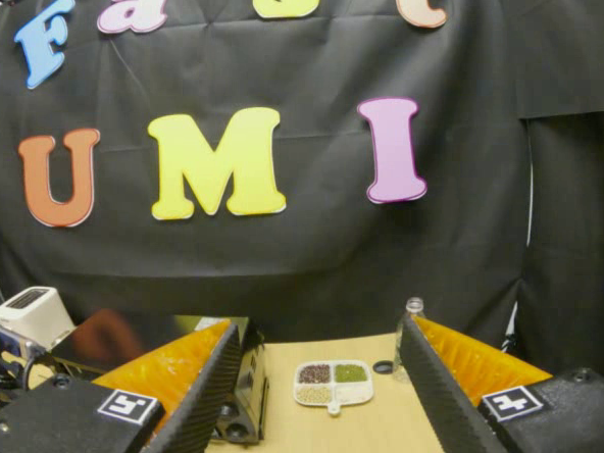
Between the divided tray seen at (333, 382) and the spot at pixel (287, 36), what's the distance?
96.3 centimetres.
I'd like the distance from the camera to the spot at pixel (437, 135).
79.6 centimetres.
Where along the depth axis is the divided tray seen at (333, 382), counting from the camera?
61.3 centimetres.
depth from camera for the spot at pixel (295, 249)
82.9 centimetres.
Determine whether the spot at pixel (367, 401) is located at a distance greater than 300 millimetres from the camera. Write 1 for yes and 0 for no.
1
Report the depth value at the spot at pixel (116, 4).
63.3 centimetres.
